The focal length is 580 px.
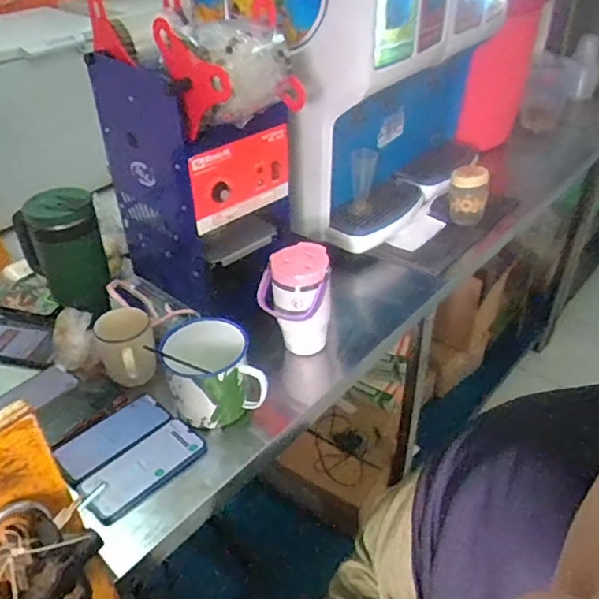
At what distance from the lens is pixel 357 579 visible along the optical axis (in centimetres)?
45.2

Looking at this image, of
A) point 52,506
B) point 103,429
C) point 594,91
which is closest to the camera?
point 52,506

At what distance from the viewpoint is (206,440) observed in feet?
2.73

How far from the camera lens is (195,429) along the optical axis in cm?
83.7

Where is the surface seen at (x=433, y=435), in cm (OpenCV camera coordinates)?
(42.3, 42.8, 181.4)

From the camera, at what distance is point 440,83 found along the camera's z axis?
3.938 feet

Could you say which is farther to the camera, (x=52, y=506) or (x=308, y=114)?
(x=308, y=114)

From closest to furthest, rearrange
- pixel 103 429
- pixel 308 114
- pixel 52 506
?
pixel 52 506 < pixel 103 429 < pixel 308 114

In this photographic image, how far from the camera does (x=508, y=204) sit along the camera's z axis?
121.4 centimetres

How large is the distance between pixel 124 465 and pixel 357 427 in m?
0.79

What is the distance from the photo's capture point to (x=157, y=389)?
88.4 cm

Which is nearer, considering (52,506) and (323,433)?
(52,506)

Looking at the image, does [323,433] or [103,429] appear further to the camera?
[323,433]

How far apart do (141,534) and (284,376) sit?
0.36 metres

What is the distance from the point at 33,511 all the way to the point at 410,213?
100.2 centimetres

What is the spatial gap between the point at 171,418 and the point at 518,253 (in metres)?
1.24

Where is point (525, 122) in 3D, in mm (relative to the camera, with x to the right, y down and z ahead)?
(623, -488, 1588)

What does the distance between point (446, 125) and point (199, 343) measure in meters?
0.84

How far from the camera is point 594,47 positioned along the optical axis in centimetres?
140.8

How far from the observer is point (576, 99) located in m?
1.59

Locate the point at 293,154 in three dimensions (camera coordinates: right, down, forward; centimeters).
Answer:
(-1.0, -24.7, 97.9)

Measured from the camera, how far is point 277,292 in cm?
91.4

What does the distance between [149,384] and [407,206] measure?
67.8 centimetres
